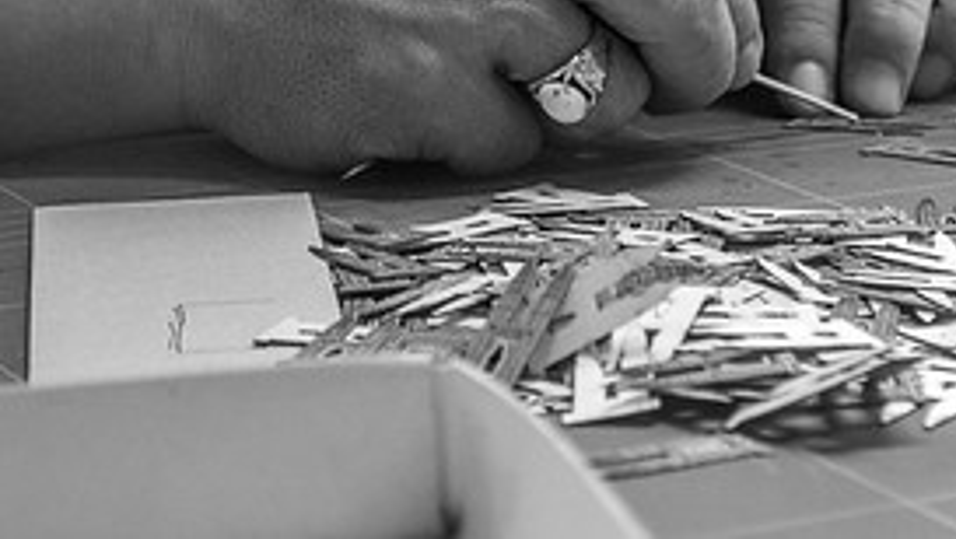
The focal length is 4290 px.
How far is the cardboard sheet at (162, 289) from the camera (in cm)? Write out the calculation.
Opposite edges: (26, 298), (333, 281)
Actual span ≈ 6.6 cm
Apparent span = √((333 - 26)² + (298 - 281)²) = 307 px
Distance from the camera = focal length · actual span / apparent span = 4290 · 6.6 / 307 = 92.2 cm
